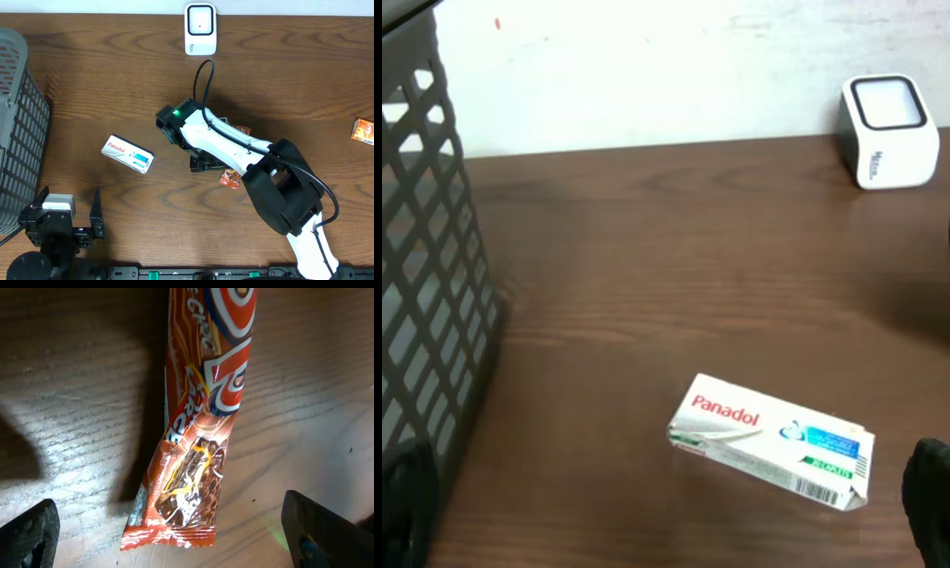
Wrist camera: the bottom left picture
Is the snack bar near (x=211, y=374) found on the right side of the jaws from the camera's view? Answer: Yes
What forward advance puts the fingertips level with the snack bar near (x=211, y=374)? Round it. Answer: About 0.02 meters
